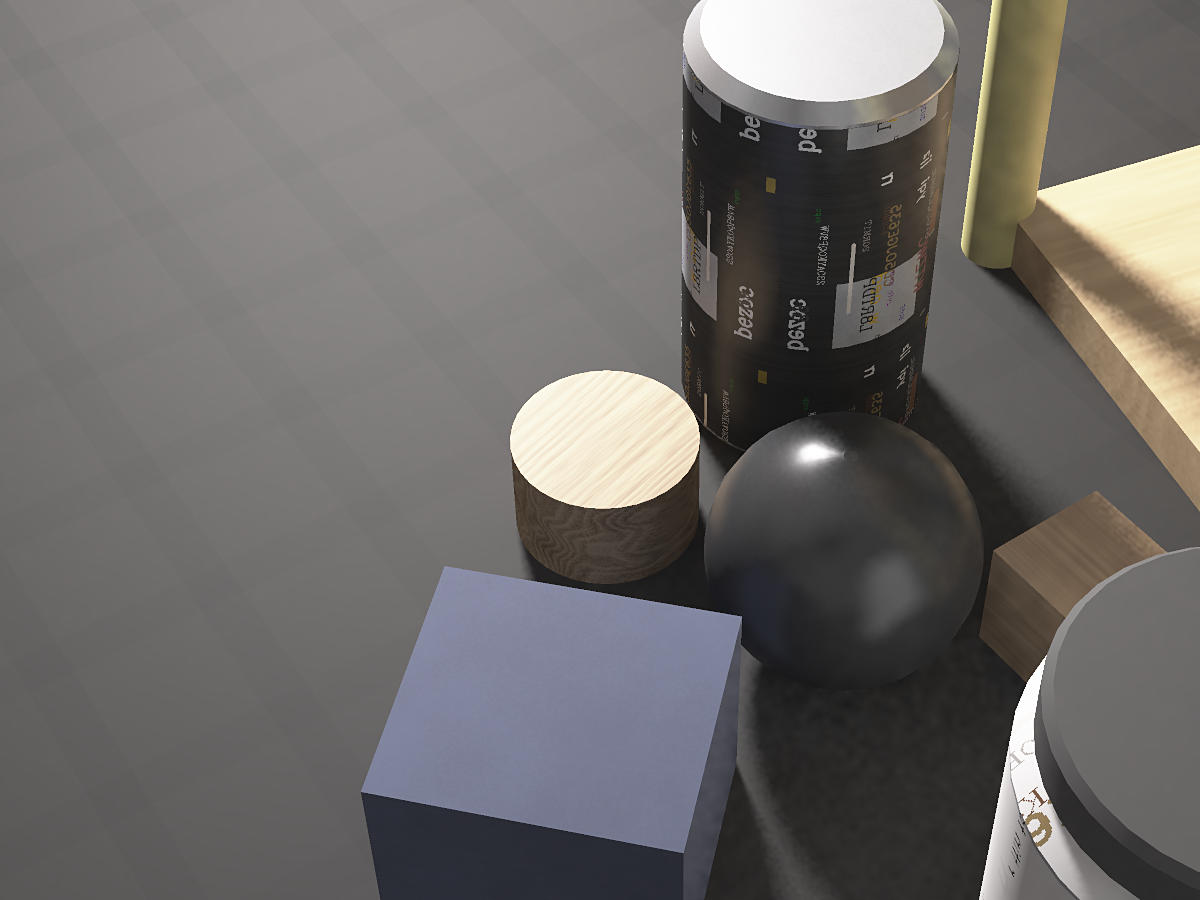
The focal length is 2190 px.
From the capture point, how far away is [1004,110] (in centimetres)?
60.1

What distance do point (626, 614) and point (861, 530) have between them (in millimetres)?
57

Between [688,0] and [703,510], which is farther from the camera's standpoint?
[688,0]

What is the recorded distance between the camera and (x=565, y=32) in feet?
2.382

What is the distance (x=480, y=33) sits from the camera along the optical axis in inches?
28.61

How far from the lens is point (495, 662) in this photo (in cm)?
47.8

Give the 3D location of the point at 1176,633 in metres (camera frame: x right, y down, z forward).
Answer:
(0.105, 0.033, 0.400)

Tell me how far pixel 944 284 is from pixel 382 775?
25.9cm

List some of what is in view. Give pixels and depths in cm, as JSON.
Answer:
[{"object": "cylinder", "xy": [606, 476], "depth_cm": 55.0}, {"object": "can", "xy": [810, 206], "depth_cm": 52.0}]

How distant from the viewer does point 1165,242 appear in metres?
0.623

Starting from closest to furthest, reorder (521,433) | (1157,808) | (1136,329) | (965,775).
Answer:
(1157,808) → (965,775) → (521,433) → (1136,329)

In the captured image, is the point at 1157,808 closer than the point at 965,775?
Yes

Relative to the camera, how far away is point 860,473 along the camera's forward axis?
19.63 inches

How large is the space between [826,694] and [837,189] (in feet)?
0.405

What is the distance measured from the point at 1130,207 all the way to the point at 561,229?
0.167m

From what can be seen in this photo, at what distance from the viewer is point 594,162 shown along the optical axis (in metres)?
0.680

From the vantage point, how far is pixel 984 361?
0.616 meters

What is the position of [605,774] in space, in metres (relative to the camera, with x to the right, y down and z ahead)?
(0.001, 0.068, 0.457)
